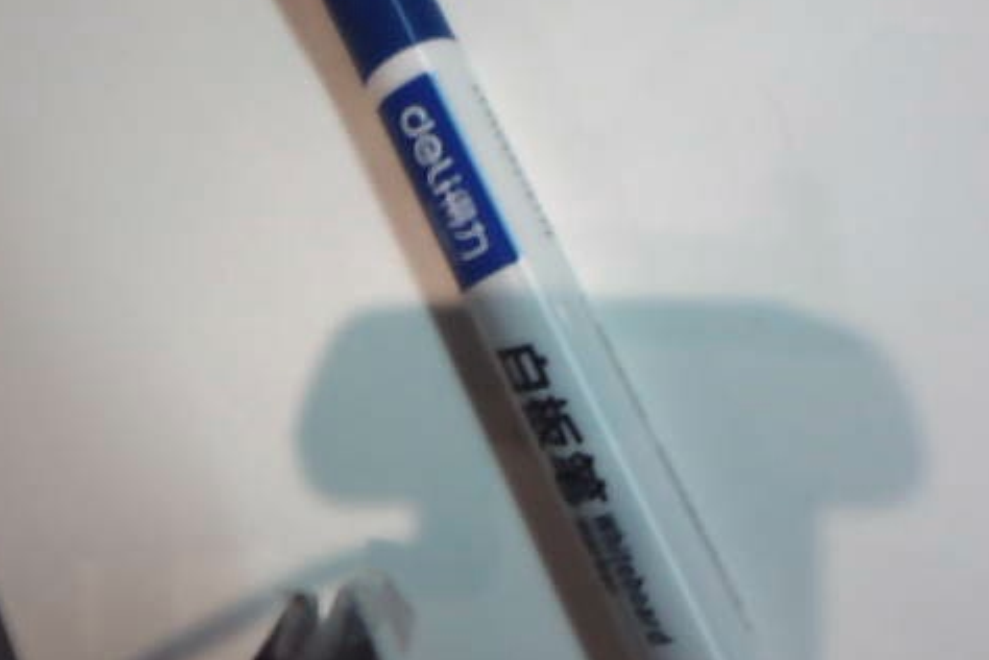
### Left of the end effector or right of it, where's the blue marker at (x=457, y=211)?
Right, that's it.

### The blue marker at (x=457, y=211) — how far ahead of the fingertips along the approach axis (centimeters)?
Estimated 4.6 cm.

